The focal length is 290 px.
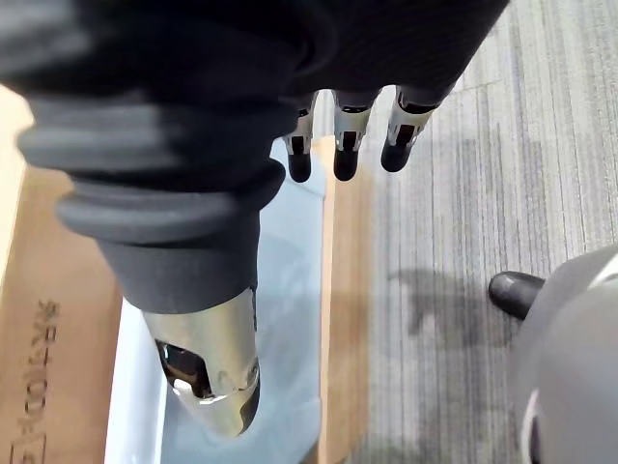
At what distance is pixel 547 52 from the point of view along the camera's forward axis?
53.6 centimetres

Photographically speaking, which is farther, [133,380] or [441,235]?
[441,235]

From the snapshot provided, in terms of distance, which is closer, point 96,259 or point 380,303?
point 96,259

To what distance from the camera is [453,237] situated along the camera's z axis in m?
0.56

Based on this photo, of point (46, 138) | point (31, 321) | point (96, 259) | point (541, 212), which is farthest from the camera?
point (541, 212)

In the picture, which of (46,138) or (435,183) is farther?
(435,183)

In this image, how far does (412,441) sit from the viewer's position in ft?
1.76

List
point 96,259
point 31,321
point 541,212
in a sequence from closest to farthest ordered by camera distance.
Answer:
point 31,321, point 96,259, point 541,212

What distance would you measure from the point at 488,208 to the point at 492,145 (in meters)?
0.12

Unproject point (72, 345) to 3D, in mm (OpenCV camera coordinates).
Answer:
(-141, 63, 179)

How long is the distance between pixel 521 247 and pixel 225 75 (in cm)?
60.7

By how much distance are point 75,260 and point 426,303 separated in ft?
1.79

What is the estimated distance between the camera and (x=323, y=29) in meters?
0.05

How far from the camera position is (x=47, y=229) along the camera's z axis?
17.4 cm

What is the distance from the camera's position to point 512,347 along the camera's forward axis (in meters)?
0.49

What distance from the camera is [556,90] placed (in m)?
0.52

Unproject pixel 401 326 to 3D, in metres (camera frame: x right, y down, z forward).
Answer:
(0.194, 0.165, 0.575)

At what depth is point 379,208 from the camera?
634mm

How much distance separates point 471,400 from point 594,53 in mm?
644

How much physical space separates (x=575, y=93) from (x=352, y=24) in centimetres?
68.9

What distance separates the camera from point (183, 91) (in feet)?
0.14

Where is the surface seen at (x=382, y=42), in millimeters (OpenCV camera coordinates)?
(16, -41, 60)
